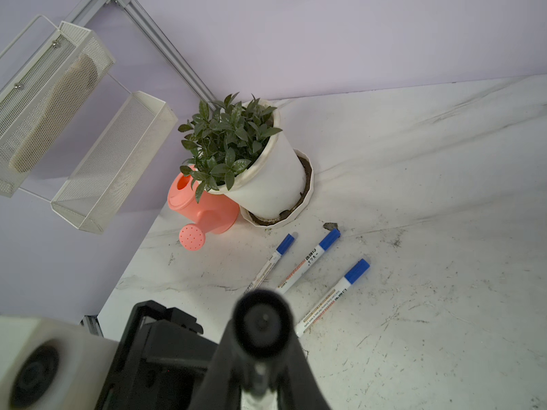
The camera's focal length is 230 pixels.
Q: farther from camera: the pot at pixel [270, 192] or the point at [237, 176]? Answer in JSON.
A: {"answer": "pot at pixel [270, 192]"}
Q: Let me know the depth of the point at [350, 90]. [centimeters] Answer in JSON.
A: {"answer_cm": 47.6}
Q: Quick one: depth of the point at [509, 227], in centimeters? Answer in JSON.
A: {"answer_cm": 26.9}
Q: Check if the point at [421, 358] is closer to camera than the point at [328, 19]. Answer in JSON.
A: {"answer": true}
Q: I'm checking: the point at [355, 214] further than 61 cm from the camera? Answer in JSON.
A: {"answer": false}
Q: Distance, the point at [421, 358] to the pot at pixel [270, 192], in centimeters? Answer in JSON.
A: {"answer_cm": 25.8}
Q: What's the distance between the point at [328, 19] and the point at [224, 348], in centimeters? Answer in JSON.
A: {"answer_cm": 46.1}
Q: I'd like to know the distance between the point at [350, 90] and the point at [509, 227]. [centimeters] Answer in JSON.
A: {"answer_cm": 33.2}
